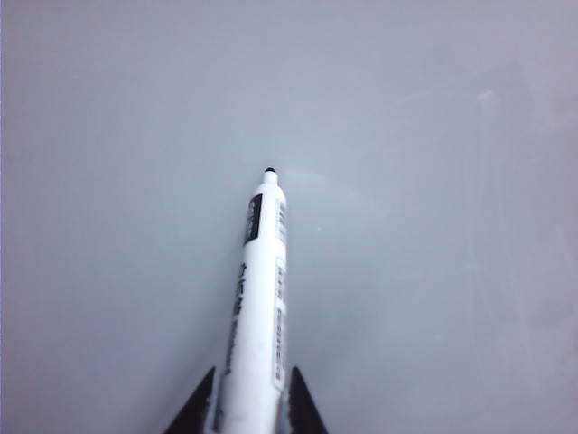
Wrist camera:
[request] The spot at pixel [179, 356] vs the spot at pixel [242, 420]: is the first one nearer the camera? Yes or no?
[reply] No.
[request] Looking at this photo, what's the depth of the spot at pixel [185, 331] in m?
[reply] I'd estimate 0.215 m.
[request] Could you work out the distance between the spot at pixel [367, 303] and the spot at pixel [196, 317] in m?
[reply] I'd say 0.089 m.
